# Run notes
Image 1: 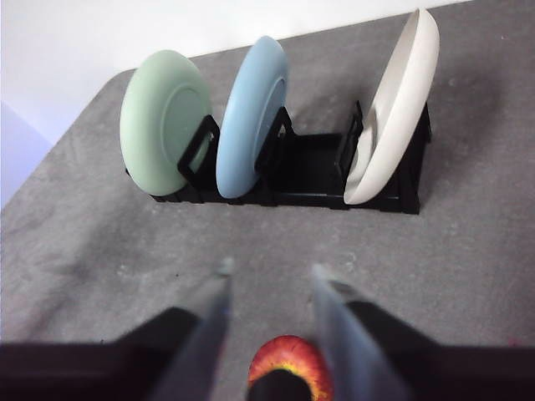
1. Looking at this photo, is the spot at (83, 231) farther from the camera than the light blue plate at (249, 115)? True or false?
true
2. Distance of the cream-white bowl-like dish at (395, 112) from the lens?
The camera is 11.5 inches from the cream-white bowl-like dish at (395, 112).
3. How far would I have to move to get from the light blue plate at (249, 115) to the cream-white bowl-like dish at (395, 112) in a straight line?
About 5.7 inches.
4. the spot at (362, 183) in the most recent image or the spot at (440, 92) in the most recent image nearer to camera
That would be the spot at (362, 183) in the most recent image.
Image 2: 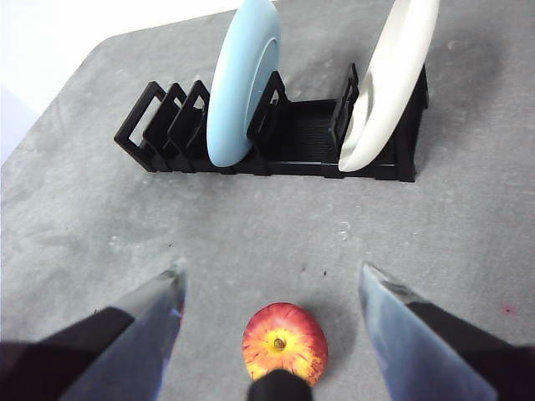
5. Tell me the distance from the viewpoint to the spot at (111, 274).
I'd estimate 19.7 inches.
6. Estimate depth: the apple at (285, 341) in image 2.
Looks like 11.9 inches.
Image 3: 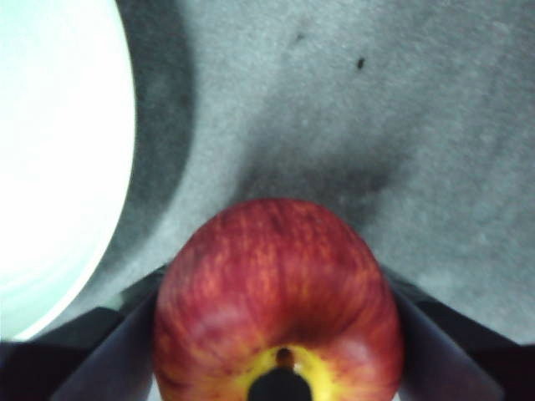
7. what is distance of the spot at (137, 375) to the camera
Its depth is about 3.9 inches.
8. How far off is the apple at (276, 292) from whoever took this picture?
About 3.2 inches.
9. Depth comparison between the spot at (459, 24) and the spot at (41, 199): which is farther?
The spot at (41, 199).
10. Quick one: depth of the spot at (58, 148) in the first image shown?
34.3 inches from the camera.
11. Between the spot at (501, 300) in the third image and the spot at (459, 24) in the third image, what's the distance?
Somewhere around 4.1 inches.
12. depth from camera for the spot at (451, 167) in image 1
Roughly 16.7 inches.
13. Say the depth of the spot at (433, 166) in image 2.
Estimated at 15.8 inches.
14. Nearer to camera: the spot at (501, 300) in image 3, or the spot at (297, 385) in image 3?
The nearer one is the spot at (297, 385) in image 3.
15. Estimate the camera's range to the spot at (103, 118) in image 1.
Looks like 34.5 inches.
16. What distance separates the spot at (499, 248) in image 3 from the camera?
Maybe 5.7 inches.
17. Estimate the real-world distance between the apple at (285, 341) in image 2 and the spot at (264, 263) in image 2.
The distance is about 4.9 inches.
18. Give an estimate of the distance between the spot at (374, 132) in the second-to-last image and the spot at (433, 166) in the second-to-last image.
Looks like 5.2 inches.
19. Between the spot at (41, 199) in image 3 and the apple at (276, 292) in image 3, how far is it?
Straight line: 4.8 inches.
